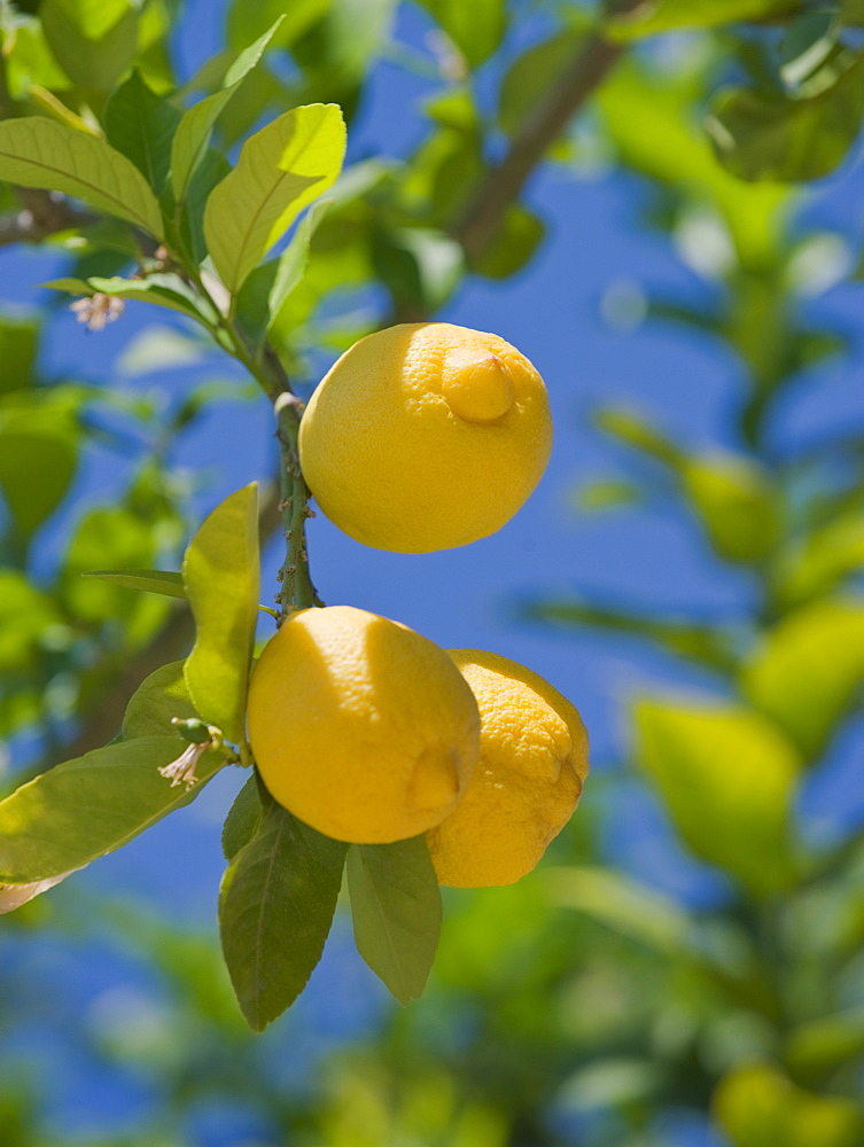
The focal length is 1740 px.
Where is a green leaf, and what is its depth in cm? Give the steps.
Location: (224, 611)
Edge pixels: (226, 738), (231, 494)
Span in pixels = sqrt((231 - 226)^2 + (738 - 494)^2) = 244 px
Real span: about 6.0 cm
Depth = focal length * real span / span in pixels = 1740 * 6.0 / 244 = 42.8 cm
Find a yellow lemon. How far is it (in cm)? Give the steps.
Location: (426, 437)
Edge pixels: (306, 481), (545, 391)
Span in pixels = sqrt((545 - 306)^2 + (481 - 391)^2) = 255 px
Real span: about 7.0 cm
Depth = focal length * real span / span in pixels = 1740 * 7.0 / 255 = 47.8 cm
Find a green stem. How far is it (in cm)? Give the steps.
Location: (288, 461)
Edge pixels: (199, 275), (309, 606)
Span in pixels = sqrt((309 - 199)^2 + (606 - 275)^2) = 349 px
Real span: about 10.1 cm
Depth = focal length * real span / span in pixels = 1740 * 10.1 / 349 = 50.4 cm
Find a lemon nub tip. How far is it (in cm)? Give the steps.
Location: (480, 390)
Edge pixels: (449, 405), (511, 374)
Span in pixels = sqrt((511 - 449)^2 + (405 - 374)^2) = 69 px
Real span: about 1.9 cm
Depth = focal length * real span / span in pixels = 1740 * 1.9 / 69 = 47.9 cm
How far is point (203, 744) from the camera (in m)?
0.45
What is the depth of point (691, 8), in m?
0.69
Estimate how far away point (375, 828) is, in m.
0.43
